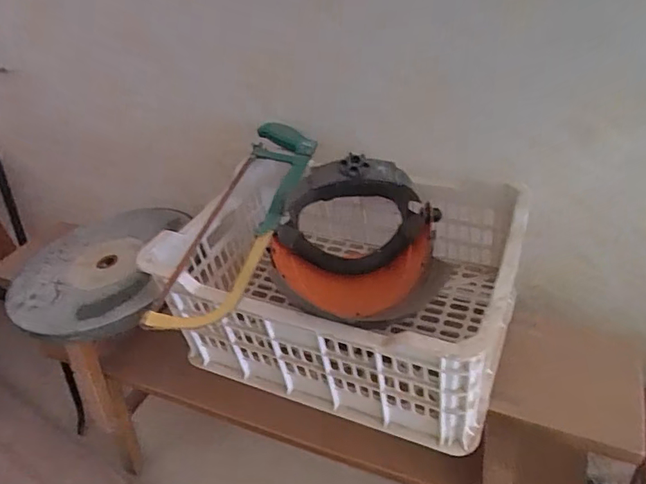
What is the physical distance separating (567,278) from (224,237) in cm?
59.6

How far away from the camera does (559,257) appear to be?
0.817 meters

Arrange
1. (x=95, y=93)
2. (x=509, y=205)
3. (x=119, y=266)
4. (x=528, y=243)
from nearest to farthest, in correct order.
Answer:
1. (x=509, y=205)
2. (x=528, y=243)
3. (x=119, y=266)
4. (x=95, y=93)

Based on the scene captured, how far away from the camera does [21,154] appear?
145.5cm

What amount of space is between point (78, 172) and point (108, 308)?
0.667 m

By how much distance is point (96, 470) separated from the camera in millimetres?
1366

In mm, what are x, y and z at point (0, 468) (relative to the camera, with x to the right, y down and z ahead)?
(-879, 621, 1407)

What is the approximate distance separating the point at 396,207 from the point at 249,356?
12.88 inches

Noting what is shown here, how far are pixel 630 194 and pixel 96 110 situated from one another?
1203 mm

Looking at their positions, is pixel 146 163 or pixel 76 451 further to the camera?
pixel 76 451

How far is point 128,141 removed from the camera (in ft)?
4.166

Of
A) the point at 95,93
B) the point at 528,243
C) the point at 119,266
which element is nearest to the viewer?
the point at 528,243

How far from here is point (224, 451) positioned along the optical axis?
1.339m

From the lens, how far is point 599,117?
2.214ft

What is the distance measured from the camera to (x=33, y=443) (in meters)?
1.452

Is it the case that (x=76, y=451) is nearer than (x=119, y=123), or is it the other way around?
(x=119, y=123)

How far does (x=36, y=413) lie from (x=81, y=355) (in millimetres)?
644

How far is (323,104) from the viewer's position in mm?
836

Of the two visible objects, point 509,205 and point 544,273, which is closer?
point 509,205

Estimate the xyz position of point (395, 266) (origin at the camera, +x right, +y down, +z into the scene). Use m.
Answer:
(0.114, 0.038, 0.745)

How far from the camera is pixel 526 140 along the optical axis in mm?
733

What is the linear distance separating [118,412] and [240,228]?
639mm

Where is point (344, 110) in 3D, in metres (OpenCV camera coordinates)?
(0.040, -0.231, 0.844)
